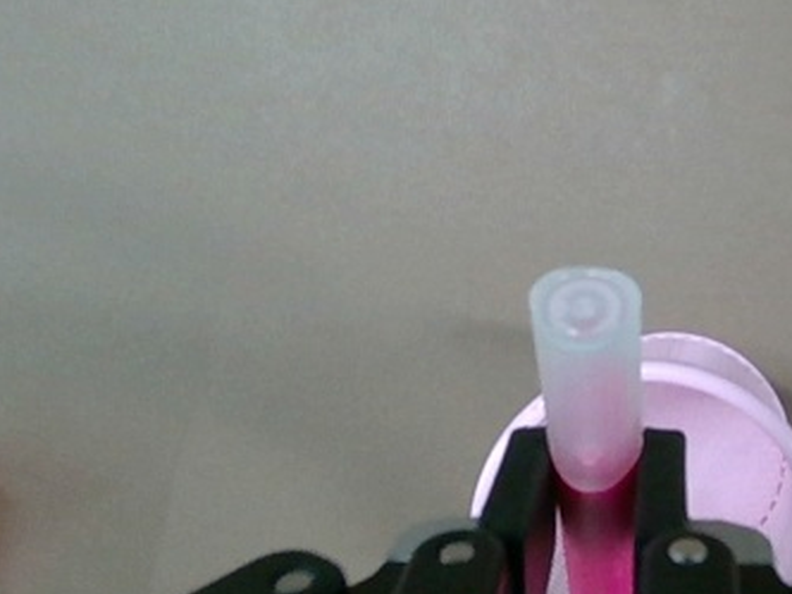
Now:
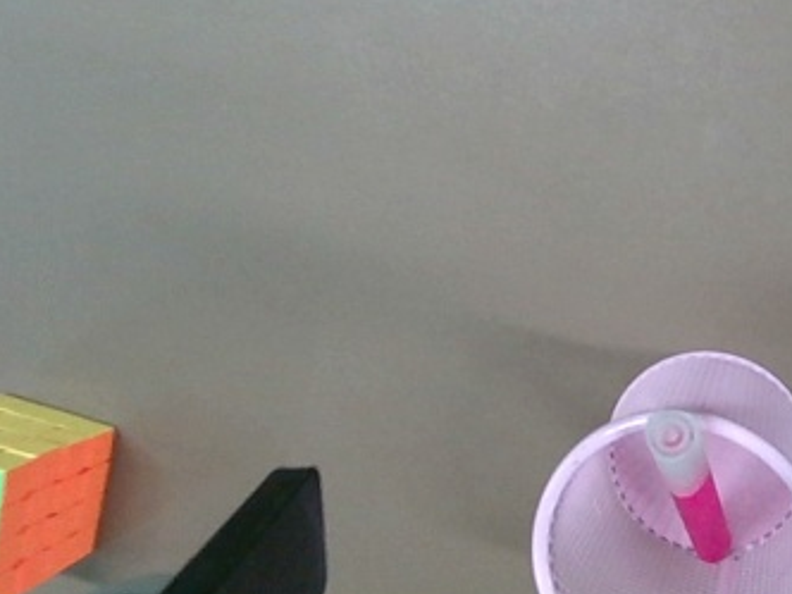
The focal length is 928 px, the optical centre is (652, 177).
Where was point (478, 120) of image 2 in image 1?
[407, 79]
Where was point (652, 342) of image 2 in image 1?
hidden
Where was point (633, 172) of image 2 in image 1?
[582, 132]
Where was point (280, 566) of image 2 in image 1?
on the gripper
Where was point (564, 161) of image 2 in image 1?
[504, 121]
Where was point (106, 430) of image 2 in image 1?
out of view
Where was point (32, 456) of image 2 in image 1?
out of view
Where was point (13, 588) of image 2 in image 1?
out of view
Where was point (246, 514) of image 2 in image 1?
on the gripper
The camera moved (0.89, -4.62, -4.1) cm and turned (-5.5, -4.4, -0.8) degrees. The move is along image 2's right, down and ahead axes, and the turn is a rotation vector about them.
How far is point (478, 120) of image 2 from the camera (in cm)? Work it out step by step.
In image 1: (407, 79)
Lens distortion: small
Corrected for the turn = (407, 79) rotated by (5.5, 4.4, 0.8) degrees = (481, -13)
Parallax in y = -13 - 120 = -133 px
Pixels from centre = -13 - 177 = -190 px
Depth = (focal length * move down - pixels from centre * move ahead) / parallax = (928 * (-4.62) - (-190) * (-4.1)) / (-133) = (-4287.36 - 779) / (-133) = -5066.36 / (-133) = 38.1 cm
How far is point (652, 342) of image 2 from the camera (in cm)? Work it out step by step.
In image 1: hidden, so can't triangulate
Estimated depth ≈ 37.1 cm
